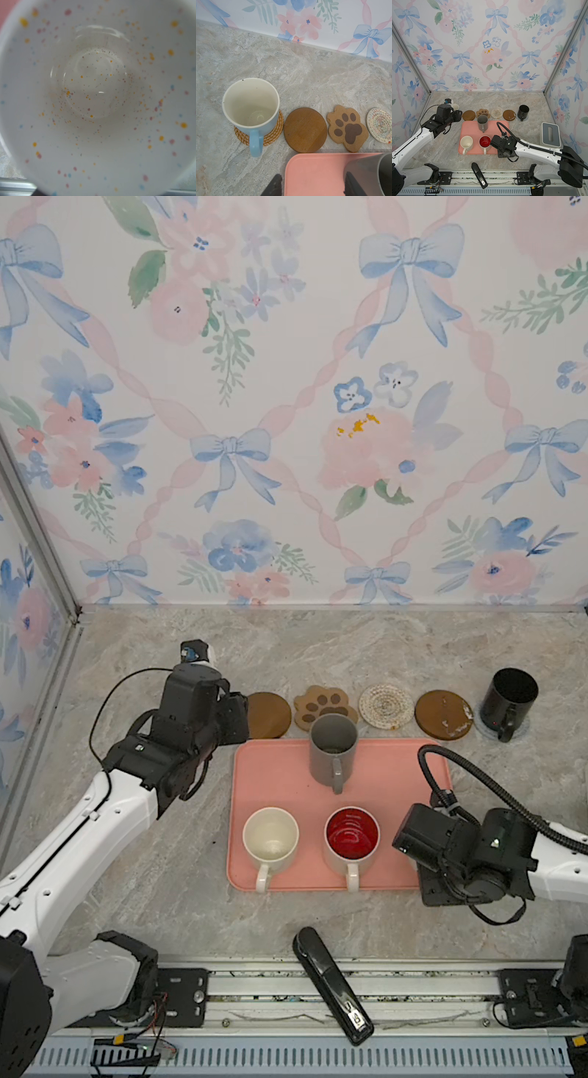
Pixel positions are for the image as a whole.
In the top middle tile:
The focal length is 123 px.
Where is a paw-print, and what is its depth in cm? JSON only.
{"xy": [347, 128], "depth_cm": 34.0}
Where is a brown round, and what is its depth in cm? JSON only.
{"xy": [305, 130], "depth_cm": 30.2}
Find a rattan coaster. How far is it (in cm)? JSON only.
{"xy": [271, 137], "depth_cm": 28.0}
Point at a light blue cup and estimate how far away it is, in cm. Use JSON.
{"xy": [250, 103], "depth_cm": 25.5}
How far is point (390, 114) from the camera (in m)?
0.411
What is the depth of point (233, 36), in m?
0.376
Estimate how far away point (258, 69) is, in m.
0.350
